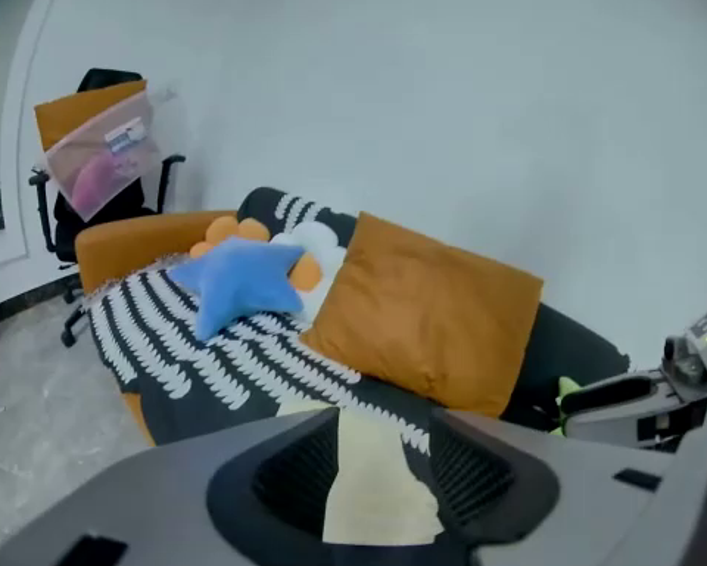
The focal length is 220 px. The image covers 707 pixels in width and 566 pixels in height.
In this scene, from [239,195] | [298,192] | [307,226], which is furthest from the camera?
[239,195]

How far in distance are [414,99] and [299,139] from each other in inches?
17.23

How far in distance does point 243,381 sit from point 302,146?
31.61 inches

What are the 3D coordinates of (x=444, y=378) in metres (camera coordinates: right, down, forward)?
(0.189, 0.201, 0.418)

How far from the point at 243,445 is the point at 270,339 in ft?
1.454

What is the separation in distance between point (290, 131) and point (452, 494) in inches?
40.91

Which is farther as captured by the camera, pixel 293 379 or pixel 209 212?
pixel 209 212

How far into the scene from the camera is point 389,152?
64.7 centimetres

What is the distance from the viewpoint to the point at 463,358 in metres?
0.414

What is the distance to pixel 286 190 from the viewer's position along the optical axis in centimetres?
86.0

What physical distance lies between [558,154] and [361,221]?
58.8 cm

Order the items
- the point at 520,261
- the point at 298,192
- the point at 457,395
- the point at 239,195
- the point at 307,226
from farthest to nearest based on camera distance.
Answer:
1. the point at 239,195
2. the point at 298,192
3. the point at 307,226
4. the point at 520,261
5. the point at 457,395

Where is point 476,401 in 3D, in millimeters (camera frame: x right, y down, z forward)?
(266, 259, 400)

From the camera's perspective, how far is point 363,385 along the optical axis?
466mm

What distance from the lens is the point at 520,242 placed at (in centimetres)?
52.6

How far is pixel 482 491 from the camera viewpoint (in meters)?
0.053

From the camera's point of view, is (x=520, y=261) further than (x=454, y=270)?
Yes

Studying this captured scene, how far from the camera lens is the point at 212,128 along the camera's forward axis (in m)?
0.996

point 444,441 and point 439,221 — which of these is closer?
point 444,441

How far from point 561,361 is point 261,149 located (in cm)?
133.7

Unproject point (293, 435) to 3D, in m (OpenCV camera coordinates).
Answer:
(-0.025, 0.061, 0.077)

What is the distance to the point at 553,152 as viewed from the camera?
1.397 ft

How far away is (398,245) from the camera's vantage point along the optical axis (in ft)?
1.650
